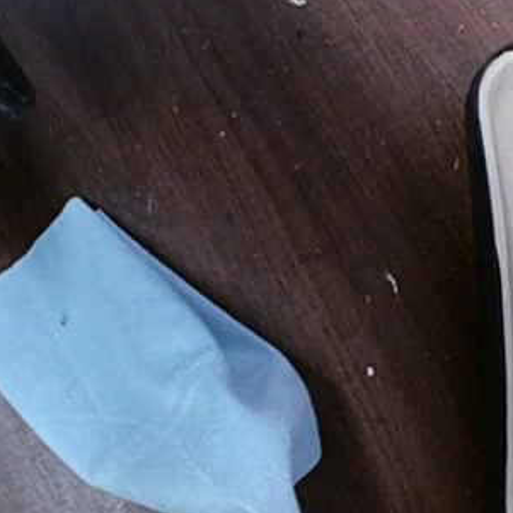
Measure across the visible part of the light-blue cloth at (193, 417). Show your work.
Physical size ~ 4.9 cm
Endpoints: (129, 500), (257, 336)
Size in pixels = sqrt((257 - 129)**2 + (500 - 336)**2) = 208 px
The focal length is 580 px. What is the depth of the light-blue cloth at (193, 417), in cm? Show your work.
Distance = focal length * physical size / size in pixels = 580 * 4.9 / 208 = 13.7 cm
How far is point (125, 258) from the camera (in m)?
0.140
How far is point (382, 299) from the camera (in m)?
0.144
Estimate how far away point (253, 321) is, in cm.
14.5
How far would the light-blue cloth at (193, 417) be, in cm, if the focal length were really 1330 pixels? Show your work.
Distance = focal length * physical size / size in pixels = 1330 * 4.9 / 208 = 31.3 cm
